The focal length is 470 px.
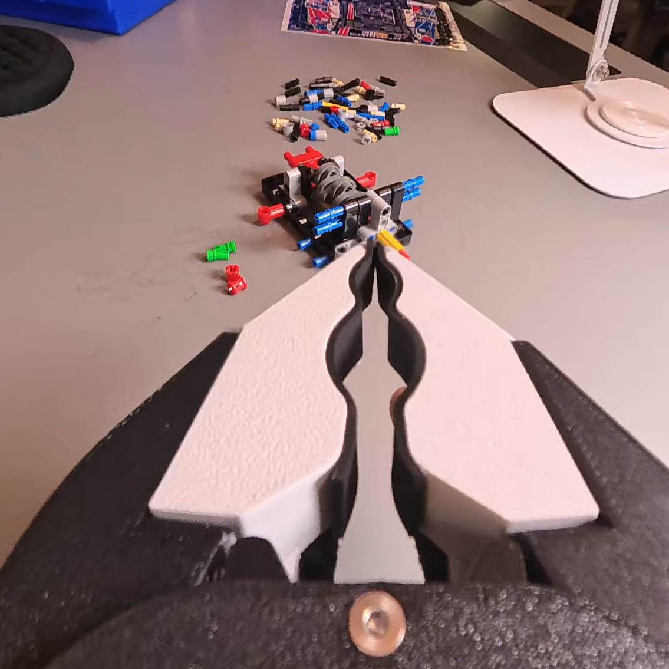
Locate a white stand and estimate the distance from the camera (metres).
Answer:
(628, 123), 0.377 metres

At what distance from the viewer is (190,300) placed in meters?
0.25

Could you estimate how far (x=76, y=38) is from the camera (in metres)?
0.43

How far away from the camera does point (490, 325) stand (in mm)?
96

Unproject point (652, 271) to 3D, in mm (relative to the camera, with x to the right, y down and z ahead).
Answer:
(202, -41, 279)

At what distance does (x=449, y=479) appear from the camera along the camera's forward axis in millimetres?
69

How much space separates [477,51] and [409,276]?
1.640 ft

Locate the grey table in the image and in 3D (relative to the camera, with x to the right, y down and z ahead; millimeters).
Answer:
(59, 276), at (-138, -31, 256)

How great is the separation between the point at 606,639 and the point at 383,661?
0.075 feet

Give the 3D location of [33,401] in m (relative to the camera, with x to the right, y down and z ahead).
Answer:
(-0.122, 0.026, 0.213)

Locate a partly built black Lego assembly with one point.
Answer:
(334,200)

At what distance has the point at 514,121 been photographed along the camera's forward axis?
38.5 centimetres

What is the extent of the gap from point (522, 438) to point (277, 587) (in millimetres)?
41

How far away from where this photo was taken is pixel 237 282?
25.0 centimetres

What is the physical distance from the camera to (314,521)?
75 mm

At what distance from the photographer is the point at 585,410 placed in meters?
0.08
